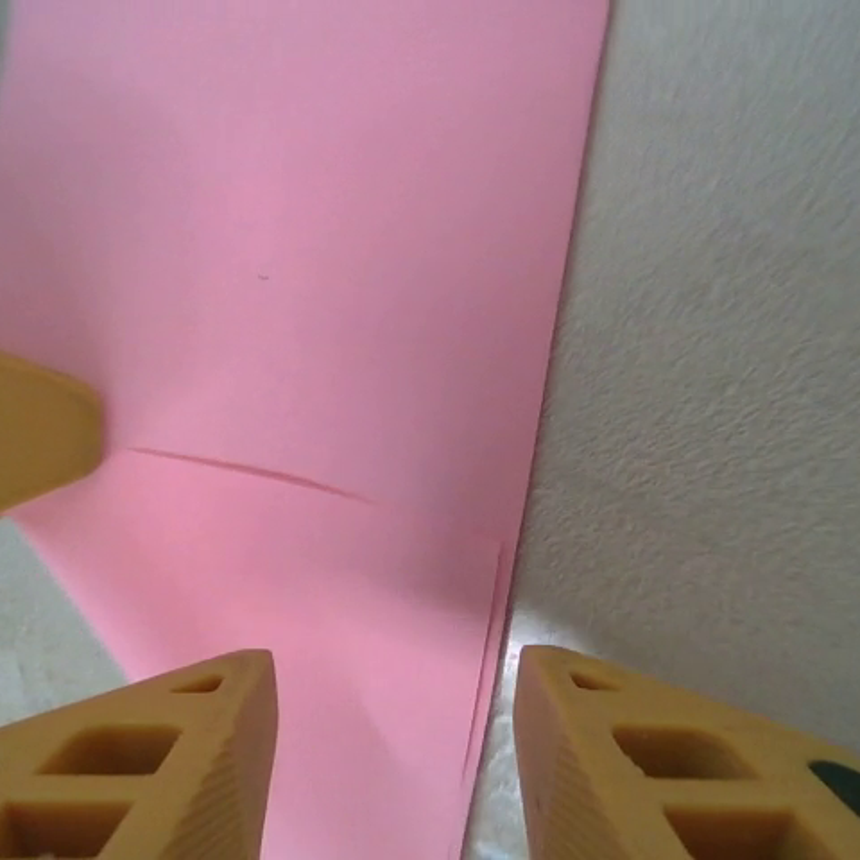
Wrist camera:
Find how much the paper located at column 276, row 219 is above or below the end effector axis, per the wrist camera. 50 mm up
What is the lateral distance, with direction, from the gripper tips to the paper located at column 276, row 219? 21 mm to the left
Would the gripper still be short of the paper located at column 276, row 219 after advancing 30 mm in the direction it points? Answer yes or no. yes
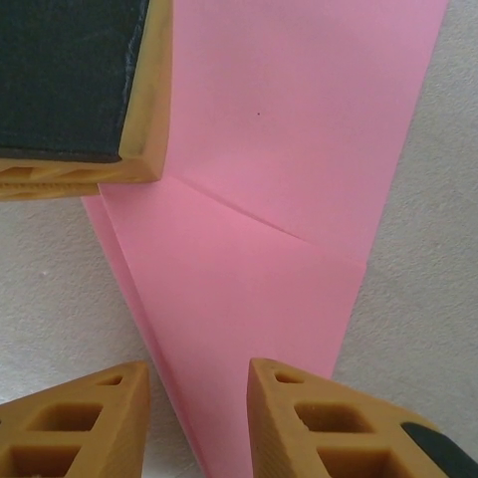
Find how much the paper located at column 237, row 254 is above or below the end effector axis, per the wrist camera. 14 mm up
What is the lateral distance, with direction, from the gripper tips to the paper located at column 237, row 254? 11 mm to the right
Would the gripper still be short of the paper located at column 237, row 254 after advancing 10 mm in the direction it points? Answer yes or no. yes
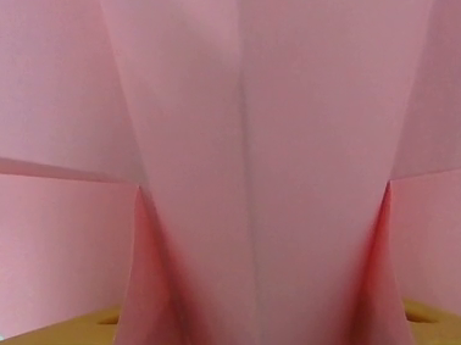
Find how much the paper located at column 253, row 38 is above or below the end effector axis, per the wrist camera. 56 mm up
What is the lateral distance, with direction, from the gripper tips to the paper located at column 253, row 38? 2 mm to the left
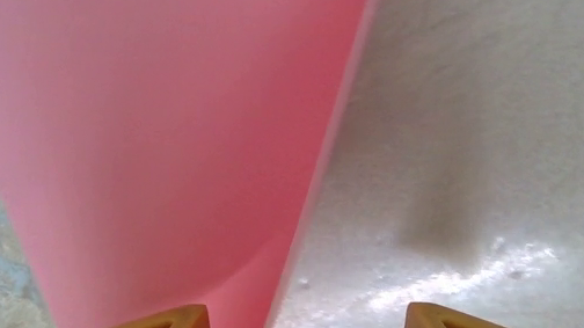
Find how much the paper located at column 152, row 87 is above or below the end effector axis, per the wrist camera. 39 mm up
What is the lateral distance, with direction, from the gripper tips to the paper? 37 mm to the left
